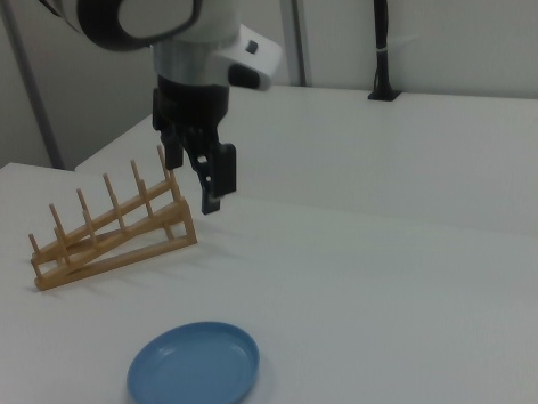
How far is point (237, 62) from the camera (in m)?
0.664
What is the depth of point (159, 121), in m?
0.815
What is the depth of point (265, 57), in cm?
68.0
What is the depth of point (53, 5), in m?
0.591
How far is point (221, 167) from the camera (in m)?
0.738
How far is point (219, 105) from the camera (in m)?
0.720
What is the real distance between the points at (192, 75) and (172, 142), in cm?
16.4
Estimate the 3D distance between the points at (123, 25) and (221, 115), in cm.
18.6
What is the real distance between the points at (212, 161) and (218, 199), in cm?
6.8
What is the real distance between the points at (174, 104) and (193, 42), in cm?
7.9
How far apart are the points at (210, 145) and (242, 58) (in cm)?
10.8
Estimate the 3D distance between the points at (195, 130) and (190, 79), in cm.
7.3
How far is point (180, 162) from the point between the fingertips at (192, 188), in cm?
4.5
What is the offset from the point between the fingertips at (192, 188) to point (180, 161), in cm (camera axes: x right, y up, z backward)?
-1.7, 3.5, -2.3
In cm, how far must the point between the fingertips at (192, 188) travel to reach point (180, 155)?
4.8
